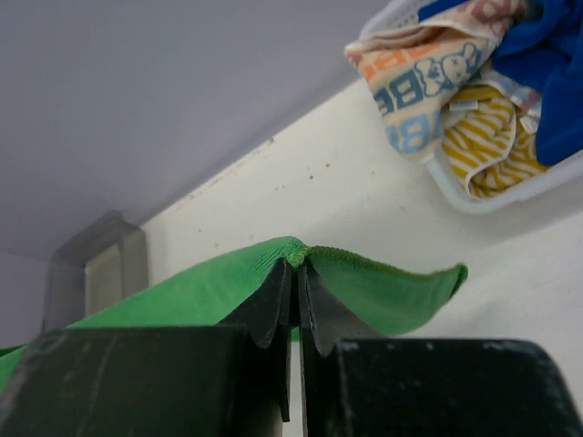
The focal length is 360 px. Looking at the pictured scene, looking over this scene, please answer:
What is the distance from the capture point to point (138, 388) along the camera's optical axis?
0.031 metres

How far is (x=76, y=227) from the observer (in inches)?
32.81

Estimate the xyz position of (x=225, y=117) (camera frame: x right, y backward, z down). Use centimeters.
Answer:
(-13.7, -66.8, -19.9)

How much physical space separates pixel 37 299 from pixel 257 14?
841mm

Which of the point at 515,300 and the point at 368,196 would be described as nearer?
the point at 515,300

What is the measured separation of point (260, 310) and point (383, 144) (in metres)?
0.539

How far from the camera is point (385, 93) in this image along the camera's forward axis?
440mm

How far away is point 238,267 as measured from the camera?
0.593ft

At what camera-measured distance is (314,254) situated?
14.7 centimetres

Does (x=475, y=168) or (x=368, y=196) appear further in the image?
(x=368, y=196)

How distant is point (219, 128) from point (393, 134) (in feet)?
1.238

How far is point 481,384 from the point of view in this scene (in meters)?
0.031

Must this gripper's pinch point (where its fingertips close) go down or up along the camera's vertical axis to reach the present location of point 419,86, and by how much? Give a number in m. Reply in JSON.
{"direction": "up", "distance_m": 0.178}

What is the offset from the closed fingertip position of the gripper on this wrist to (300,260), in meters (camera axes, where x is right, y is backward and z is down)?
(0.002, 0.011, -0.004)

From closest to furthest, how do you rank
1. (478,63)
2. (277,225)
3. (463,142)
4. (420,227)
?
(478,63) → (463,142) → (420,227) → (277,225)

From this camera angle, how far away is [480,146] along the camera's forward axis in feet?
1.462

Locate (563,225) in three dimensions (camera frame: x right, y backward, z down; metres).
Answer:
(0.317, -0.424, 0.001)

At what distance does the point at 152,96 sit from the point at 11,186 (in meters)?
0.348

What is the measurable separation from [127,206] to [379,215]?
1.899 feet

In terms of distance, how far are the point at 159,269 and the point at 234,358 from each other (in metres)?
0.832

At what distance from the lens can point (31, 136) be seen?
59.2 cm

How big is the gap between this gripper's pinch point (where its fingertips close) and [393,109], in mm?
350

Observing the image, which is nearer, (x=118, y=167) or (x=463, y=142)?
(x=463, y=142)

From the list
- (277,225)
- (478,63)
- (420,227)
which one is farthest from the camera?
(277,225)

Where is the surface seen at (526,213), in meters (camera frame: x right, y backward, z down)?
(0.287, -0.449, -0.014)

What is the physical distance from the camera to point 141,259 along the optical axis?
804mm

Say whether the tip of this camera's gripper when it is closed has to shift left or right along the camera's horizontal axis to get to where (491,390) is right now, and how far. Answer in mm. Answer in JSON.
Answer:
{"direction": "right", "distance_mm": 18}
